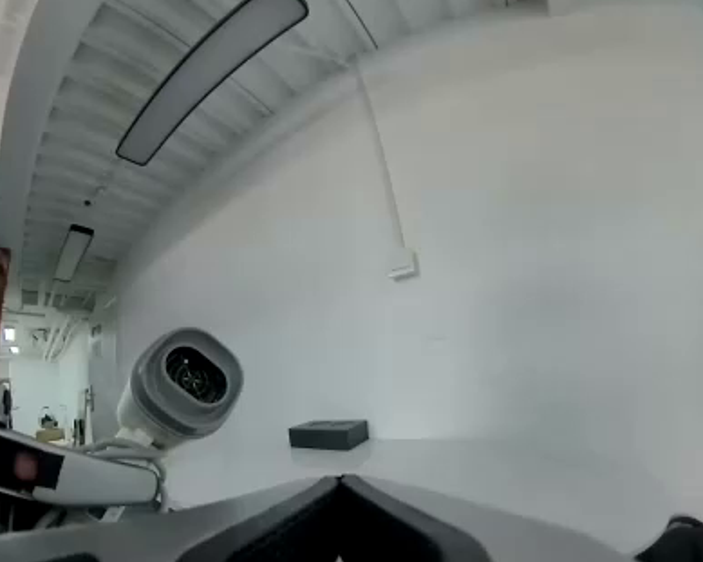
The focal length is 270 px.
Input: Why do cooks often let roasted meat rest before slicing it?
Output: Resting helps the meat hold on to its juices when it is cut.
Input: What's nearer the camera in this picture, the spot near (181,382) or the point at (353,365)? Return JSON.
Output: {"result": "spot near (181,382)"}
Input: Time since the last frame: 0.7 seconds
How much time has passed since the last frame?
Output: It has been 0.7 seconds since the last frame.
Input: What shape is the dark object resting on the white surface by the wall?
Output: It is a flat rectangular box shape.
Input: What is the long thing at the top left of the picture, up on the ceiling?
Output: A ceiling light fixture
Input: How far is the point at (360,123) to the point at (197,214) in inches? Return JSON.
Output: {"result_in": 50.9}
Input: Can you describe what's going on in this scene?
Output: This is a wide, curved view of a mostly white indoor space, with a dark box resting on a white surface in front of a plain wall. On the left there is a rounded grey and white device with cables near it, and the room stretches away behind it. Dark gripper parts show along the bottom edge.
